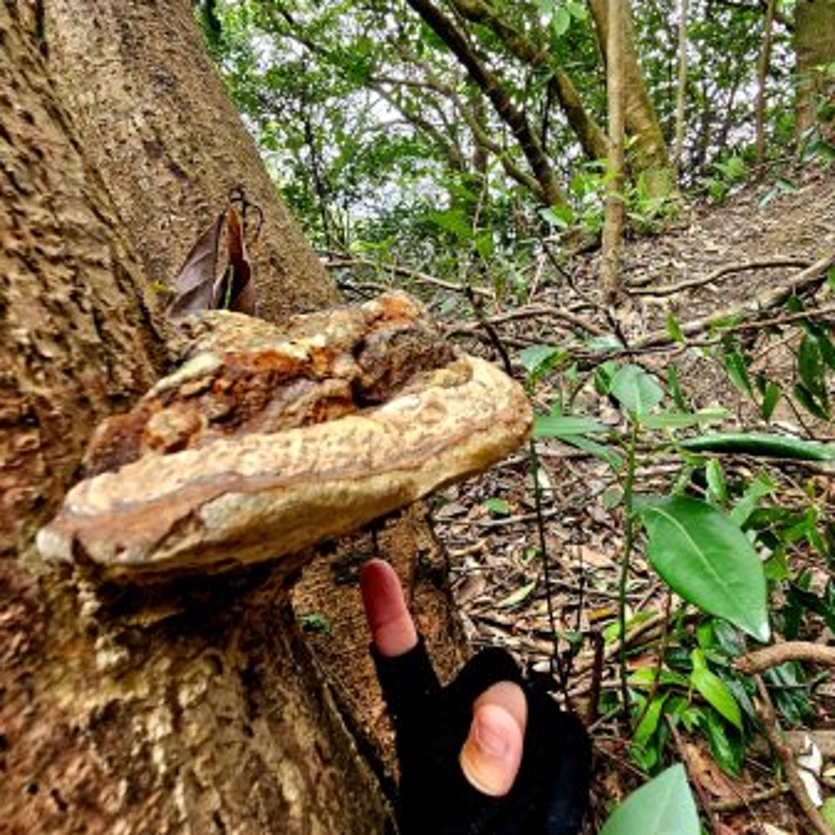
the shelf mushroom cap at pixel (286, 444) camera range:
28.4 centimetres
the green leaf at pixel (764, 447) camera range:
49.2 centimetres
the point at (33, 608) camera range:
27.9 centimetres
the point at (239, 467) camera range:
27.4 centimetres
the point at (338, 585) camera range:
61.7 centimetres
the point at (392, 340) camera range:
35.6 centimetres
